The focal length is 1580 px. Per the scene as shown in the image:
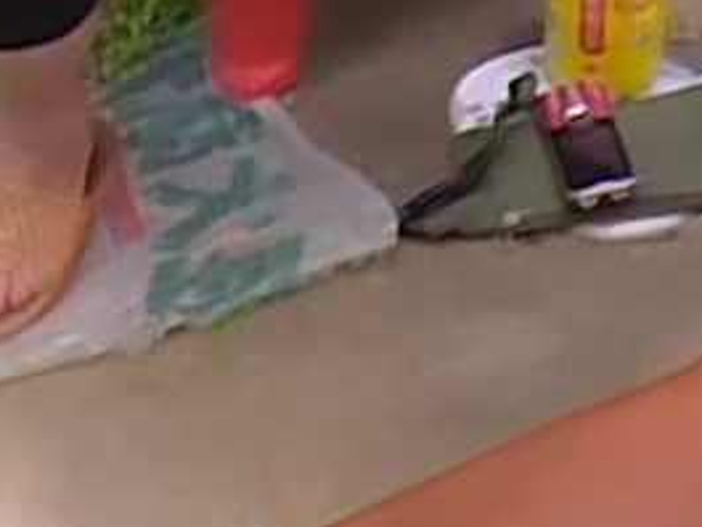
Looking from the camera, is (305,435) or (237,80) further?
(237,80)

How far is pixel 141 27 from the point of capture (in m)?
1.307

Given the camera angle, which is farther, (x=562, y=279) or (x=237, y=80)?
(x=237, y=80)

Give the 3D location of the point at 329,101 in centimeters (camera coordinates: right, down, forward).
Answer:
(-1.7, -13.0, 127.2)

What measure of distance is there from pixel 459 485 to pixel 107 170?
0.865m

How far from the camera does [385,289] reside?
109.8 centimetres

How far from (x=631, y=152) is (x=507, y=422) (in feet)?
0.796

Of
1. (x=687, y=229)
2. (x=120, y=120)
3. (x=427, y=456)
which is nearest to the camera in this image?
(x=427, y=456)

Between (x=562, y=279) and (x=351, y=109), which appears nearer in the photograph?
(x=562, y=279)

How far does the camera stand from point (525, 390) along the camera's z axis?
40.70 inches

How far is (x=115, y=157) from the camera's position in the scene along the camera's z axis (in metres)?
1.200

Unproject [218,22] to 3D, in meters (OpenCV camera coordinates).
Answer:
(-0.102, -0.186, 1.216)

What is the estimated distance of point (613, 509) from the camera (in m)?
0.335

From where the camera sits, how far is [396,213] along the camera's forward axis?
109.9 centimetres

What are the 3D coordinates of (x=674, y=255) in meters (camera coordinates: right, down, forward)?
(0.228, -0.006, 1.109)

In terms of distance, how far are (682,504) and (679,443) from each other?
14 millimetres

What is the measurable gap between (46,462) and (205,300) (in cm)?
16.0

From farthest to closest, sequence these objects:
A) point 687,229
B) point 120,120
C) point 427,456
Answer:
point 120,120 > point 687,229 > point 427,456

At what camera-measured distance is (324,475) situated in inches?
39.03

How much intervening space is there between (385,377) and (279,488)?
0.376 feet

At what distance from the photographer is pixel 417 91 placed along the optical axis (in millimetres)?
1307

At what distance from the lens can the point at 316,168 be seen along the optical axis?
1205 millimetres

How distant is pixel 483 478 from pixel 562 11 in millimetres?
862
